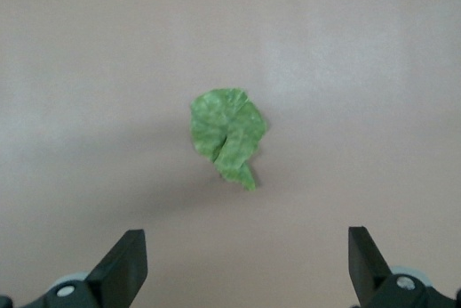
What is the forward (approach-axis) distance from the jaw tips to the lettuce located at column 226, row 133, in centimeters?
Estimated 32.0 centimeters.
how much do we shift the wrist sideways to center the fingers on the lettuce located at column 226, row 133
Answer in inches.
From here, 1.9 inches left.
